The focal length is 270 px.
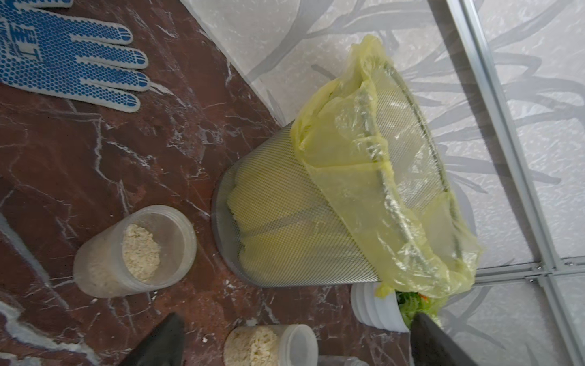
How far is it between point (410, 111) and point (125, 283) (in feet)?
1.331

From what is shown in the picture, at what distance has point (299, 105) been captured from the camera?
2.038ft

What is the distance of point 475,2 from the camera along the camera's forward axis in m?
0.414

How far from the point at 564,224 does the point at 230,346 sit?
2.581ft

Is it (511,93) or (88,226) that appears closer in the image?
(88,226)

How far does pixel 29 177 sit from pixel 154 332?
0.963 feet

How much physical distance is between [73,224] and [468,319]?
944 millimetres

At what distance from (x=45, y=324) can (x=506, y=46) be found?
0.697m

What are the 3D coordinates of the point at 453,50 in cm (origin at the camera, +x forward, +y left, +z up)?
(46.5, -28.4, 22.0)

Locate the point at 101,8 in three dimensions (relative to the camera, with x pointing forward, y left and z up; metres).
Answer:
(0.381, 0.264, 0.228)

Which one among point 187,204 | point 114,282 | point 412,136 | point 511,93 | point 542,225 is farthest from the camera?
point 542,225

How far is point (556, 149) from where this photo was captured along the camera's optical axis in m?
0.526

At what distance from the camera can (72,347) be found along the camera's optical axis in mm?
267

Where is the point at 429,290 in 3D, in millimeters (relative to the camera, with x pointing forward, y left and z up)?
(254, -129, -94)

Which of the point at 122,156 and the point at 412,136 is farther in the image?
the point at 412,136

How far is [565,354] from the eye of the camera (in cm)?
61.5

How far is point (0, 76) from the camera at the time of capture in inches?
10.86

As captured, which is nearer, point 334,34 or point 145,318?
point 145,318

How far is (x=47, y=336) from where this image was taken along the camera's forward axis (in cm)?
25.7

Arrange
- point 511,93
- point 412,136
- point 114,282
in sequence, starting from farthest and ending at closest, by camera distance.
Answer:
point 511,93 > point 412,136 > point 114,282

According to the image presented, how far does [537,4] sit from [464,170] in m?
0.319

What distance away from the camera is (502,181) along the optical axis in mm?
608

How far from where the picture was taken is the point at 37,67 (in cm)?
29.7
